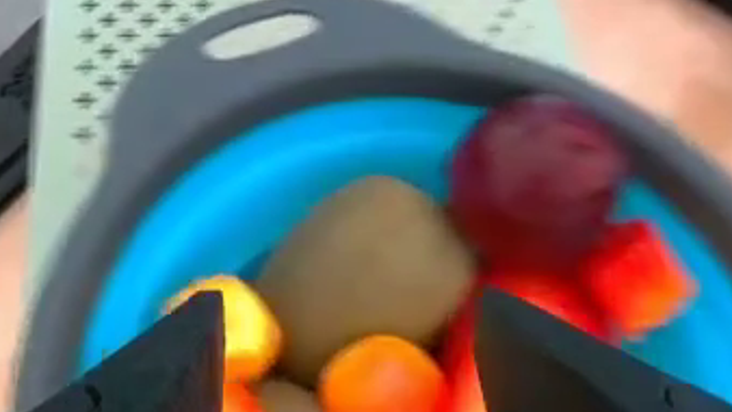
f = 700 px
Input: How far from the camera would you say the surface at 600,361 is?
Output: 0.084 m.
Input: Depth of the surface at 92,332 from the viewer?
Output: 0.163 m.
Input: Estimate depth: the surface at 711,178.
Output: 0.203 m.
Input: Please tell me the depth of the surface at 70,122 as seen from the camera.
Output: 0.258 m.
